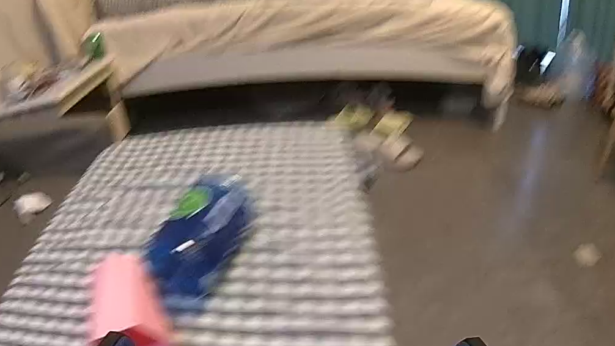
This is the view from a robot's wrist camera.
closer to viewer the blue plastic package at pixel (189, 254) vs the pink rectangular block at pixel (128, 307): pink rectangular block
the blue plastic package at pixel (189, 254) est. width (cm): 6.5
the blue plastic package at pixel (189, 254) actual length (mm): 125
